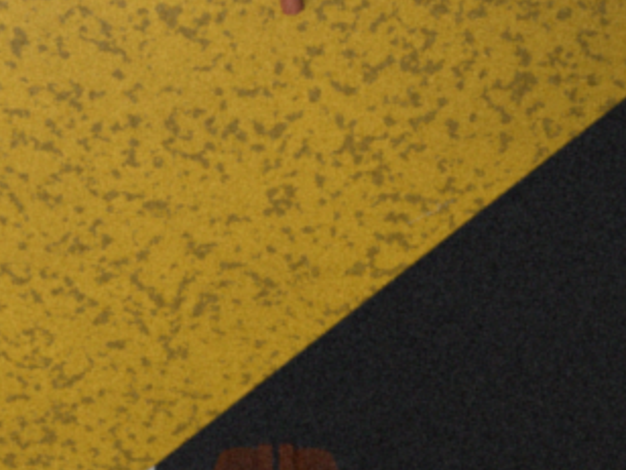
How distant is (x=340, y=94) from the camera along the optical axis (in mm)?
449

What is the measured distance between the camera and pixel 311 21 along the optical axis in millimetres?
427

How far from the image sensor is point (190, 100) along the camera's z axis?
44.6cm

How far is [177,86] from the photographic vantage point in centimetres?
44.2

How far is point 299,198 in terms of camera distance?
1.578 feet

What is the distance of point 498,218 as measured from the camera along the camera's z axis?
1022mm
